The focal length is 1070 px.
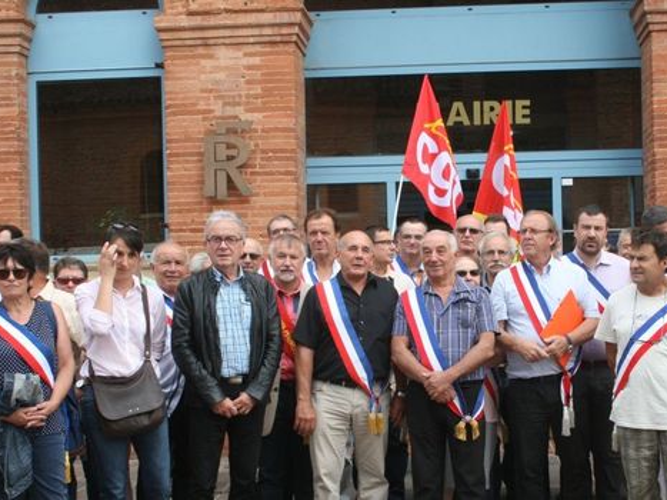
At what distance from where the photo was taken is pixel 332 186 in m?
11.1

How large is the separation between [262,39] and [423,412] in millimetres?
5081

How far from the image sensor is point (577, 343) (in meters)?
6.60

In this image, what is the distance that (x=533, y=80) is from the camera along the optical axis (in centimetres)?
1089

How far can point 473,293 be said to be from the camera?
21.3 ft

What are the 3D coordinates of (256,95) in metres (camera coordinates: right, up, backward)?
(-0.74, 1.50, -10.39)

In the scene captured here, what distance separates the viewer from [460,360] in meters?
6.39

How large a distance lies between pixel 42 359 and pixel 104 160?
18.2ft

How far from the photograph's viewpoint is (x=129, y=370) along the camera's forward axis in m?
6.20

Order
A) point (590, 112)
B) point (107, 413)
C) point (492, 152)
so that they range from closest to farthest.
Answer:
1. point (107, 413)
2. point (492, 152)
3. point (590, 112)

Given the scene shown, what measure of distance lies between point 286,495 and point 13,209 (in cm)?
498

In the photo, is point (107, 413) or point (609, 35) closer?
point (107, 413)

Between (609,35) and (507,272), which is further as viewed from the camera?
(609,35)

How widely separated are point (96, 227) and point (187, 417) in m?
4.97

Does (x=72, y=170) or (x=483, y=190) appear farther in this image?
(x=72, y=170)

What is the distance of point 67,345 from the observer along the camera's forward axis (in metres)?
6.14

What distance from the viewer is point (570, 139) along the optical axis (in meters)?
10.9

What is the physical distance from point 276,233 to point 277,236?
0.51 meters

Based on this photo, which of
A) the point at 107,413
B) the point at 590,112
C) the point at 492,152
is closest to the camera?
the point at 107,413

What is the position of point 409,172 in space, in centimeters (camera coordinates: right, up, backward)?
(62, 63, -871)

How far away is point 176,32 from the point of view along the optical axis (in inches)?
412

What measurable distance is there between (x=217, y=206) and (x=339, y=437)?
4.34 m

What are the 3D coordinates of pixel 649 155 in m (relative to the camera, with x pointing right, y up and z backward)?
(3.06, 0.92, -10.28)
